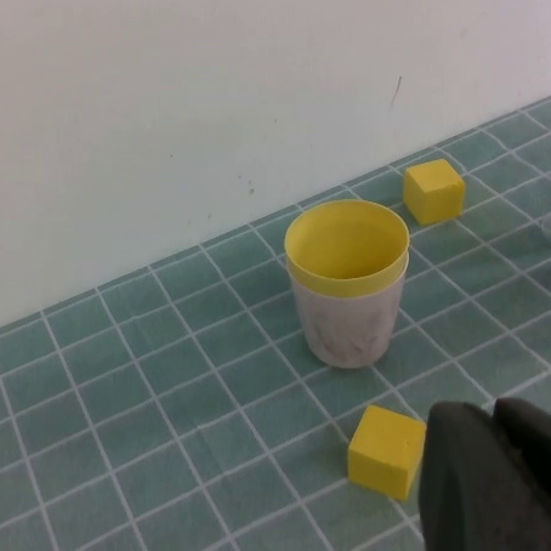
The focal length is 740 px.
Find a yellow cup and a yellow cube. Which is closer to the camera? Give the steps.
Yellow cup: pixel (346, 246), depth ≈ 52.2 cm
Yellow cube: pixel (386, 447), depth ≈ 43.4 cm
Compare the depths: 43.4 < 52.2
Answer: yellow cube
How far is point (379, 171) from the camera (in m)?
0.69
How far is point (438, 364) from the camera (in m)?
0.52
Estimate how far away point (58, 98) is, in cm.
51.4
